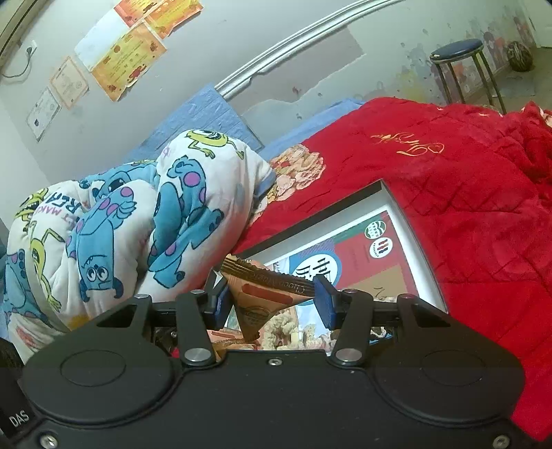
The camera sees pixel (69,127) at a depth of 1017 mm.
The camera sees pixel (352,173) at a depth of 455 mm.
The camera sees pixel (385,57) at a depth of 1059 mm.
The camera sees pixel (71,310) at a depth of 399 mm.
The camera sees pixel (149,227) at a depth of 506 mm.
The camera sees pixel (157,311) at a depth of 85 mm.
